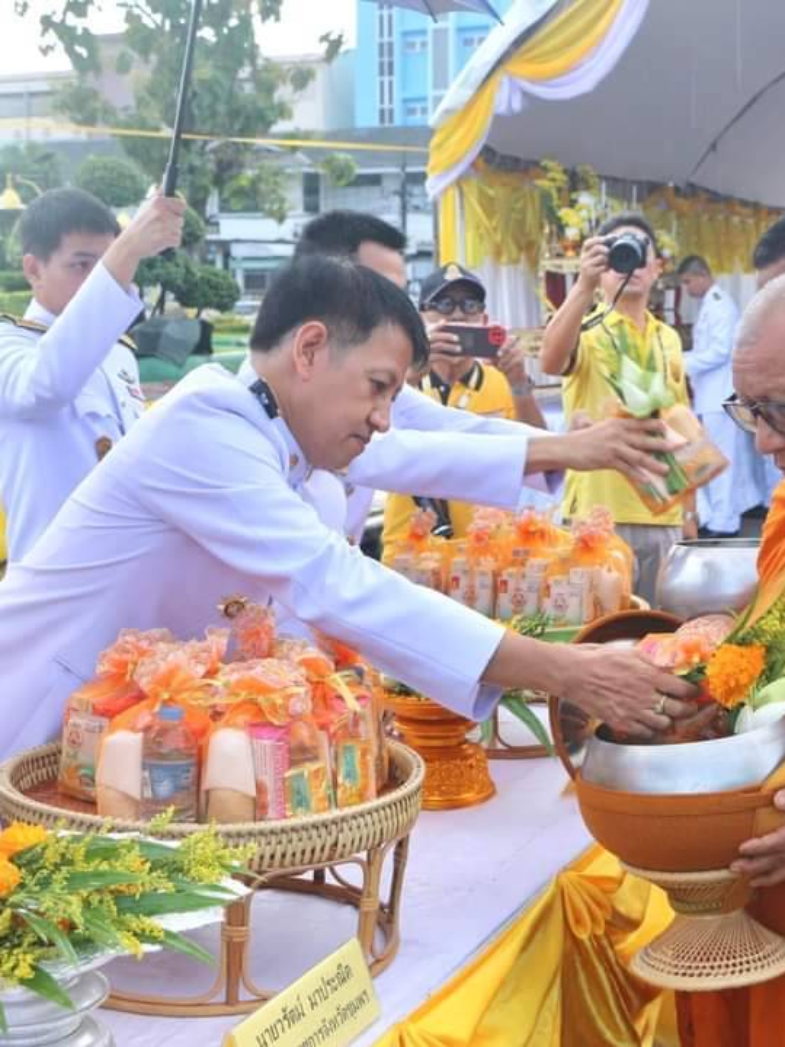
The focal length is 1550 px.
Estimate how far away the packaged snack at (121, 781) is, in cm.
182.9
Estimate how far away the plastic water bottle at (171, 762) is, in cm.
181.1
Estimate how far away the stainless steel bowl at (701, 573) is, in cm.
270.9
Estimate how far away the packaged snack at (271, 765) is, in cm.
179.9
